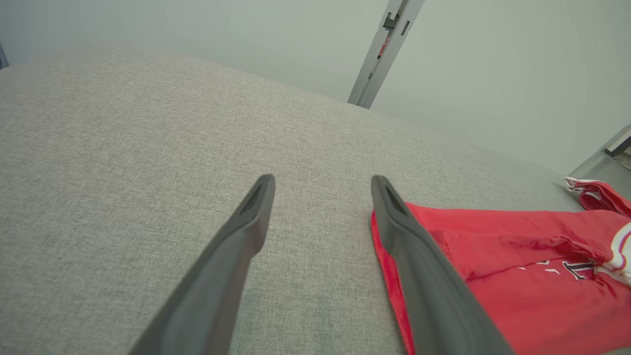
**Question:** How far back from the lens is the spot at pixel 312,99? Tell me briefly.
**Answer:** The camera is separated from the spot at pixel 312,99 by 38.1 cm.

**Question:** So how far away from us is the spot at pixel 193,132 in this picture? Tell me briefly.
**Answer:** From the viewpoint of this photo, the spot at pixel 193,132 is 23.5 cm away.

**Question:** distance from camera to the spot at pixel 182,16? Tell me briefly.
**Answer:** The spot at pixel 182,16 has a depth from the camera of 56.0 cm.

